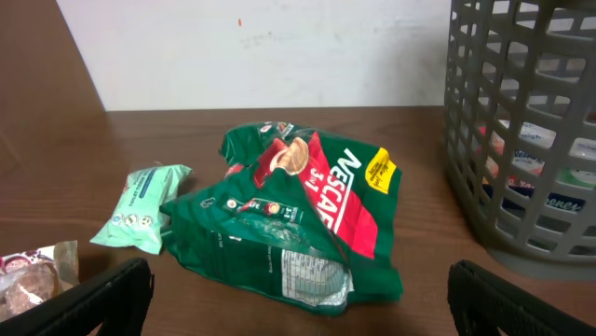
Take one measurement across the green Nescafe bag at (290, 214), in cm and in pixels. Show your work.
True span: about 17.7 cm
Opposite edges: (268, 296), (315, 129)
Span in the image = sqrt((315 - 268)^2 + (296 - 129)^2) = 173 px
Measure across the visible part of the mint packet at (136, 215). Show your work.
True span: about 10.0 cm
Opposite edges: (124, 246), (156, 167)
Span in the image = sqrt((156 - 124)^2 + (246 - 167)^2) = 85 px
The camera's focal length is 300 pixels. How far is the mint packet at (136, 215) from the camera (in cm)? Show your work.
Distance = focal length * true span / span in the image = 300 * 10.0 / 85 = 35.3 cm
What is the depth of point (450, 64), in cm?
34.0
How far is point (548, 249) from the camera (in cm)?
24.3
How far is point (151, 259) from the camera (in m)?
0.32
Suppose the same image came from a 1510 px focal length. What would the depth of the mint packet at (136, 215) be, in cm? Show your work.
Distance = focal length * true span / span in the image = 1510 * 10.0 / 85 = 177.6 cm
